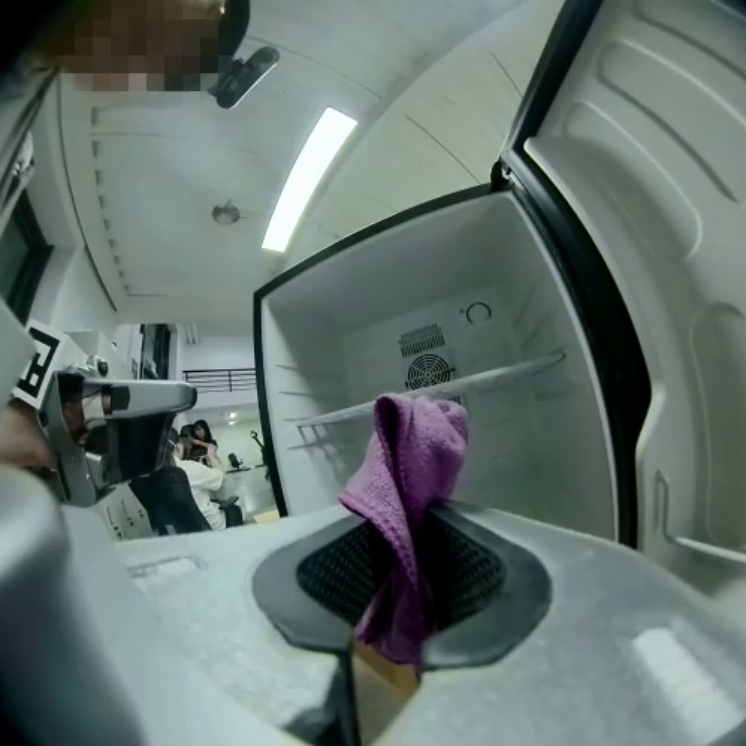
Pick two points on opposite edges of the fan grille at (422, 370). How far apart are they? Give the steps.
Physical span: about 8.1 cm
Opposite edges: (408, 374), (448, 364)
Span in pixels = sqrt((448 - 408)^2 + (374 - 364)^2) = 41 px
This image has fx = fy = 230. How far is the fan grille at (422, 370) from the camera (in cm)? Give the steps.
Distance = focal length * physical span / span in pixels = 230 * 8.1 / 41 = 45.4 cm
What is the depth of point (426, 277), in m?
0.35
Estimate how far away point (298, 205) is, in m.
1.23
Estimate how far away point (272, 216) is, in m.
1.24
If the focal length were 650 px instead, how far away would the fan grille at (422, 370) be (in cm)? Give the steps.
Distance = focal length * physical span / span in pixels = 650 * 8.1 / 41 = 128.4 cm
